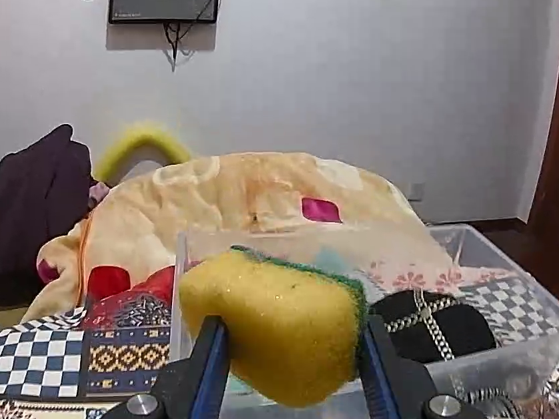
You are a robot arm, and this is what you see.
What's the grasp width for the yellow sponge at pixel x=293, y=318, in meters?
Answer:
approximately 0.037 m
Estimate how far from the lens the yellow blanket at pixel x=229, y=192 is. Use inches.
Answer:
approximately 33.0 in
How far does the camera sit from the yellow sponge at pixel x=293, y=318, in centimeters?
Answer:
approximately 10.1 cm
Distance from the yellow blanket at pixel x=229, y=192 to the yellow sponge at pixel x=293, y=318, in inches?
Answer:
approximately 29.7 in
